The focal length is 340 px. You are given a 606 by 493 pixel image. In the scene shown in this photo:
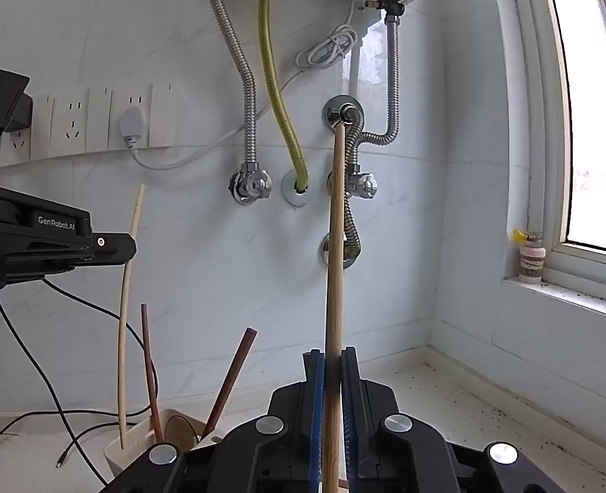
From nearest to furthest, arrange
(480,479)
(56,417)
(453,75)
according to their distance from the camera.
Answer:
(480,479) < (56,417) < (453,75)

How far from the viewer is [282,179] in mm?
476

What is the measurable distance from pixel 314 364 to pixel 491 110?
0.54 metres

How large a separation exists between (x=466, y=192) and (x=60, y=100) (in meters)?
0.65

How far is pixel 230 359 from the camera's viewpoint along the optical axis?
49.0 cm

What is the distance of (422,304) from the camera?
2.029 feet

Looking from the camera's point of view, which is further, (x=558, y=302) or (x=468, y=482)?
(x=558, y=302)

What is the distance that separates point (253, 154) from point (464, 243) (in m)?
0.39

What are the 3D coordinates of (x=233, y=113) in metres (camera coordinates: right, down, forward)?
(-0.095, -0.181, 0.433)

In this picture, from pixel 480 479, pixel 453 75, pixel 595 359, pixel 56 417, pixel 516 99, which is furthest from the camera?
pixel 453 75

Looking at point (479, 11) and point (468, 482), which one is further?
point (479, 11)

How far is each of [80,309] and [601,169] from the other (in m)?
0.81

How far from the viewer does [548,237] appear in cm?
45.7

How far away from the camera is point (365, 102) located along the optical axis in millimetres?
503

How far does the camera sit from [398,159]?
0.54 m

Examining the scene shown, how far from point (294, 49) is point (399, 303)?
1.515 ft

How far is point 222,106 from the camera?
0.42 metres

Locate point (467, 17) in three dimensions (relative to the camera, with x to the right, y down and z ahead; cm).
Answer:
(29.1, -43.6, 47.4)

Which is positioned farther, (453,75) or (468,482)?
(453,75)

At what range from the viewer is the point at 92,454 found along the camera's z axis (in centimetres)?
35.2

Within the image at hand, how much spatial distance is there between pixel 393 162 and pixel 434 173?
0.10 m

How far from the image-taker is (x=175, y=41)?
0.38m

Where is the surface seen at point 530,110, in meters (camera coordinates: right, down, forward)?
(0.377, -0.242, 0.452)
